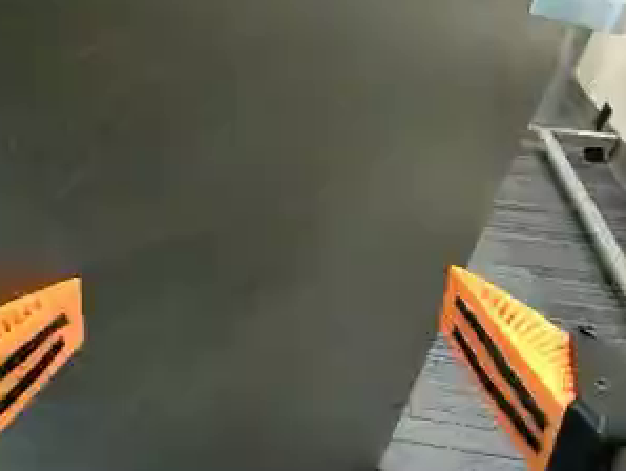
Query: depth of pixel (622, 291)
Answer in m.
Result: 1.539 m
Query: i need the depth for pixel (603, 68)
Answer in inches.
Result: 81.9 in
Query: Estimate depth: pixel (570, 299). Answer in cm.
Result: 150.3 cm
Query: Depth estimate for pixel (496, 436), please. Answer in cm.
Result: 120.7 cm
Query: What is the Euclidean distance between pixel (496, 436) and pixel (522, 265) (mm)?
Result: 543 mm
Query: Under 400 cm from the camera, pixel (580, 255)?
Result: yep
